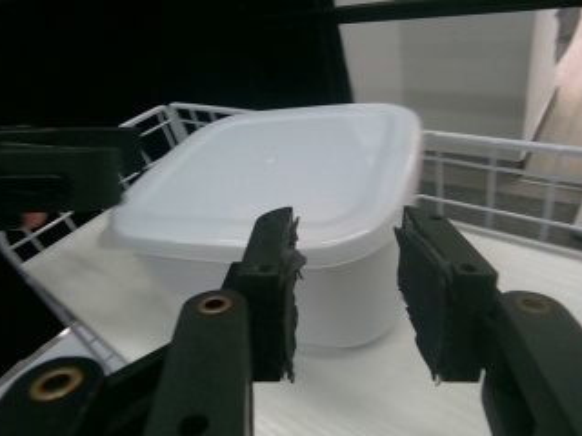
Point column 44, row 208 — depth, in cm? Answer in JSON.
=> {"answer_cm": 15.6}
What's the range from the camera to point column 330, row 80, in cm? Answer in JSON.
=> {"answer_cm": 129.1}
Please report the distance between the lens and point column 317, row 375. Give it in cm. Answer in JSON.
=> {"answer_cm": 15.7}
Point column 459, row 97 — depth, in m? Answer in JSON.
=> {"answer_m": 1.513}
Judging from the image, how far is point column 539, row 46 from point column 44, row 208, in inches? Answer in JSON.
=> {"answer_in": 63.4}
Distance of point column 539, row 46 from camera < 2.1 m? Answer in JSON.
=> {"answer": true}
